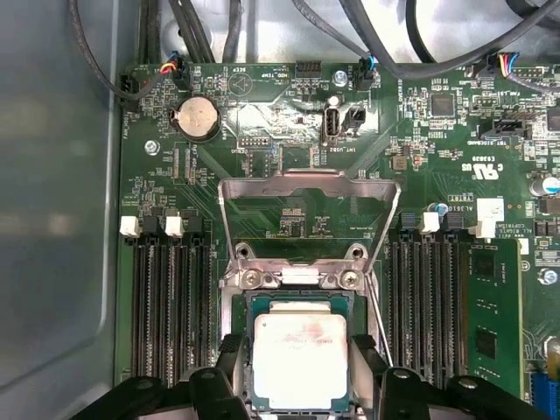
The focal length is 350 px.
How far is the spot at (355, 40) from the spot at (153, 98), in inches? 4.5 inches
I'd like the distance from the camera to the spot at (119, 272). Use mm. I'd estimate 168 millimetres.
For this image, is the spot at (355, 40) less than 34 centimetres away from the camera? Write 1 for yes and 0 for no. 1
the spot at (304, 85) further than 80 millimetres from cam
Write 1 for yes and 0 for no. 1
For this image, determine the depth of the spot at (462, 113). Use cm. The camera is 17.3 centimetres from the spot at (462, 113).
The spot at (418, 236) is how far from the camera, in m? I'd estimate 0.164 metres.
